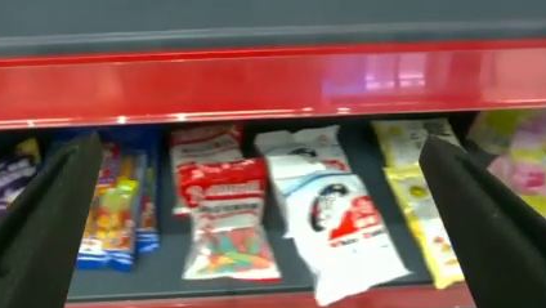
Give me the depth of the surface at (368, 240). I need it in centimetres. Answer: 48.5 centimetres.
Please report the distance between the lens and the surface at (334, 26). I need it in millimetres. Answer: 210 millimetres.
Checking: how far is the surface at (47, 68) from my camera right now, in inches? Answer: 7.6 inches.
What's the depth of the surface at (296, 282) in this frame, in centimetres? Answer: 47.9 centimetres.
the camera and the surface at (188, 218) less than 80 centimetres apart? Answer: Yep.
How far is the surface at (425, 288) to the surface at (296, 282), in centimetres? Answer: 14.6 centimetres.
